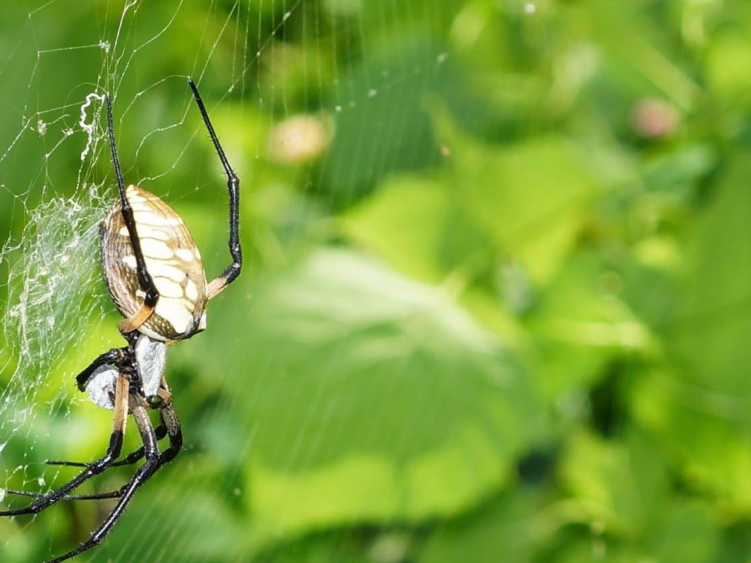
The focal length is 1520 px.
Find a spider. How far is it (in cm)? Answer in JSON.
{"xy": [146, 327], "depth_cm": 18.2}
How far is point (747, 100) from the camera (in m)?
0.251
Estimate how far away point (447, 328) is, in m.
0.245
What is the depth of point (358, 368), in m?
0.243
